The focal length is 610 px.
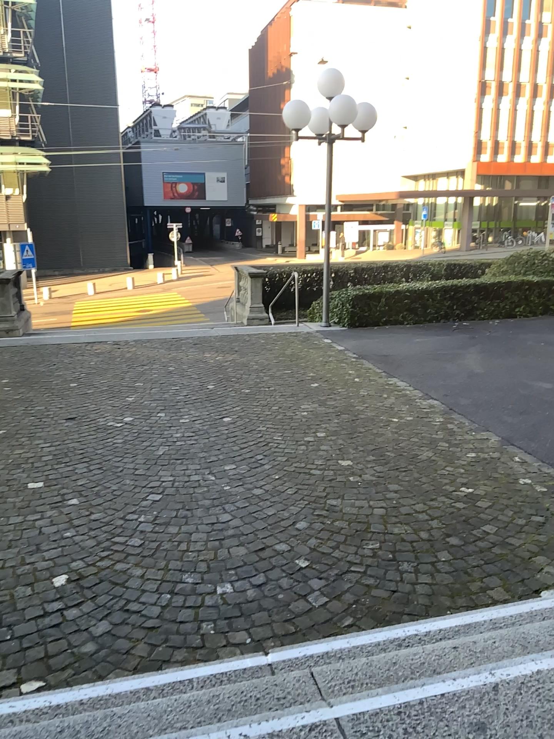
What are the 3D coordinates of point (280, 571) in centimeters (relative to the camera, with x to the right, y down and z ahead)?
(2, 118, 344)

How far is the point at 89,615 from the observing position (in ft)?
9.92

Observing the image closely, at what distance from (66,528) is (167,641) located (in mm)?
1306

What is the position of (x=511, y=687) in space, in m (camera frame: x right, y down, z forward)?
(0.77, 1.07, 2.01)

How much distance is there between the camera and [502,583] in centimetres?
330

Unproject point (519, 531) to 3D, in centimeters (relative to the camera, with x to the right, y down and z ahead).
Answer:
(152, 106, 383)

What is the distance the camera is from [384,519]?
4.02 m

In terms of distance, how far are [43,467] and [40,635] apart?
6.81 feet

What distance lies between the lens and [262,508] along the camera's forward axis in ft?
13.7

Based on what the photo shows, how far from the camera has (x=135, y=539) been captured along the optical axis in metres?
3.74

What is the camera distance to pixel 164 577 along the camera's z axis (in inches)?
133

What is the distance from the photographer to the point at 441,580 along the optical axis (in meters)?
3.36

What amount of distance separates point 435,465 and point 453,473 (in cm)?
20

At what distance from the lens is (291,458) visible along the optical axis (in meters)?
4.99

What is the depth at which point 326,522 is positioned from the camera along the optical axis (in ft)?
13.1
